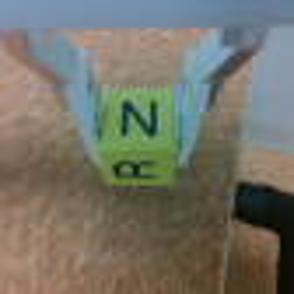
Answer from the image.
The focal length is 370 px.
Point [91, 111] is six centimetres above the work surface.
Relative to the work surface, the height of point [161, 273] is zero centimetres.
